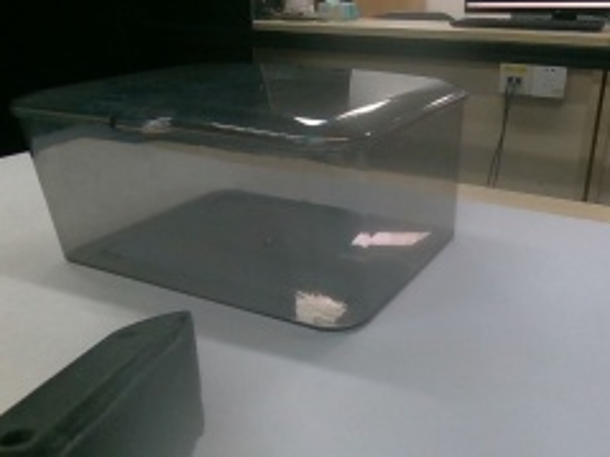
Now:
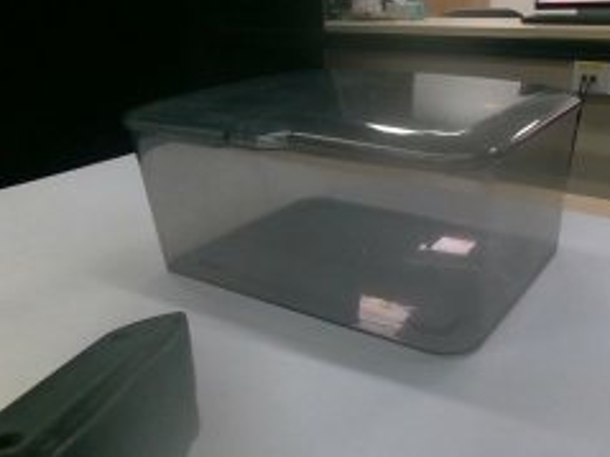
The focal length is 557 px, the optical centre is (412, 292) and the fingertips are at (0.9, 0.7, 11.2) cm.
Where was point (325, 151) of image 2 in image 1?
[205, 137]
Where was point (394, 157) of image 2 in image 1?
[269, 140]
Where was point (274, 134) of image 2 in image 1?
[158, 119]
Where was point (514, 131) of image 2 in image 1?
[392, 117]
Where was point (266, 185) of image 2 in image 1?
[157, 171]
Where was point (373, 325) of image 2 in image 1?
[265, 305]
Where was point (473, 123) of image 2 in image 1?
[354, 110]
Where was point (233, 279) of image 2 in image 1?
[132, 267]
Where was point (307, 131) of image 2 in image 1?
[188, 116]
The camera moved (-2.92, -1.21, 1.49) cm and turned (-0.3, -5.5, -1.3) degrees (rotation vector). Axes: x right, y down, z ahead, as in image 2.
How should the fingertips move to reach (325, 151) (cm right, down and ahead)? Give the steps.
Same point in image 1: (205, 137)
Lens distortion: small
Without the rotation = (205, 137) rotated by (0.3, 5.5, 1.3) degrees = (267, 135)
Shift in x = 267 - 325 = -58 px
Pixels from centre = 267 - 412 = -145 px
Depth = (focal length · move right - pixels from centre · move ahead) / shift = (557 · (-2.92) - (-145) · 1.49) / (-58) = (-1626.44 - (-216.05)) / (-58) = -1410.39 / (-58) = 24.3 cm
Right of the camera = (x - centre x) · depth / focal length = (325 - 412) · 24.3 / 557 = -3.8 cm
Down from the camera = (y - centre y) · depth / focal length = (151 - 292) · 24.3 / 557 = -6.2 cm
Offset = (right, down, depth) - fingertips = (-3.8, -6.2, 24.3) - (0.9, 0.7, 11.2) = (-4.7, -6.9, 13.1) cm
Is that point where the fingertips would close? no
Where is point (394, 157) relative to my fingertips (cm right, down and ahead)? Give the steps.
Same point in image 1: (269, 140)
Lens distortion: small
Without the rotation = (269, 140) rotated by (0.3, 5.5, 1.3) degrees = (328, 137)
Shift in x = 328 - 394 = -66 px
Pixels from centre = 328 - 412 = -84 px
Depth = (focal length · move right - pixels from centre · move ahead) / shift = (557 · (-2.92) - (-84) · 1.49) / (-66) = (-1626.44 - (-125.16)) / (-66) = -1501.28 / (-66) = 22.7 cm
Right of the camera = (x - centre x) · depth / focal length = (394 - 412) · 22.7 / 557 = -0.7 cm
Down from the camera = (y - centre y) · depth / focal length = (157 - 292) · 22.7 / 557 = -5.5 cm
Offset = (right, down, depth) - fingertips = (-0.7, -5.5, 22.7) - (0.9, 0.7, 11.2) = (-1.6, -6.2, 11.5) cm
Is that point where the fingertips would close? no
